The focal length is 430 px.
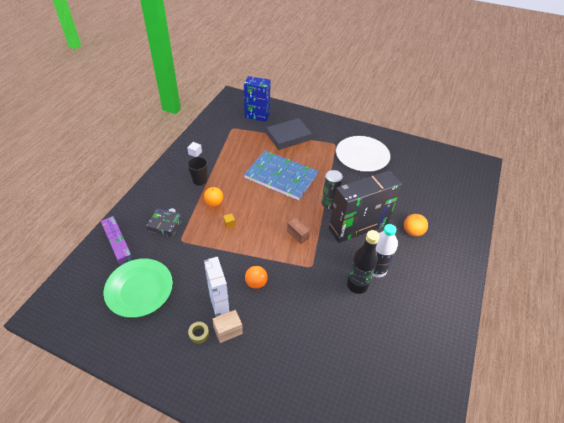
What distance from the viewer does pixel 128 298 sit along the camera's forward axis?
3.890ft

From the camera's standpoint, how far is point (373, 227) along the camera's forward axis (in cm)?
137.5

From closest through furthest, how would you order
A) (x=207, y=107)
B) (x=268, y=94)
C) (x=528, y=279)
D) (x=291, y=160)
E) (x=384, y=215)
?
1. (x=384, y=215)
2. (x=291, y=160)
3. (x=268, y=94)
4. (x=207, y=107)
5. (x=528, y=279)

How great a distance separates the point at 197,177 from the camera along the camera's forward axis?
1.456m

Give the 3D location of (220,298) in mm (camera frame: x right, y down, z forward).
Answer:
(-155, 218, 1073)

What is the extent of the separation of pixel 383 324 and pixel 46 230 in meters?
2.155

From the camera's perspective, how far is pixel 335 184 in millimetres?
1352

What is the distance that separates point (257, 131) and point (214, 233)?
0.535 metres

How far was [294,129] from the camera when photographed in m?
1.665

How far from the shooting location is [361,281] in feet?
3.892

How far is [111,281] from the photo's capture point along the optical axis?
120.2 centimetres

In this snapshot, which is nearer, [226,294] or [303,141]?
[226,294]

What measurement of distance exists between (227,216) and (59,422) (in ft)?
4.215

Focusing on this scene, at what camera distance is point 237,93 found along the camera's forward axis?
1.873 m

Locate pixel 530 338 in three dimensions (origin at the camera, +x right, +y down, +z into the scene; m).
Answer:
(1.223, 0.626, 2.194)

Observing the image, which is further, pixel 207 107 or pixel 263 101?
pixel 207 107

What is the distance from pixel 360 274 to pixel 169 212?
0.626 metres
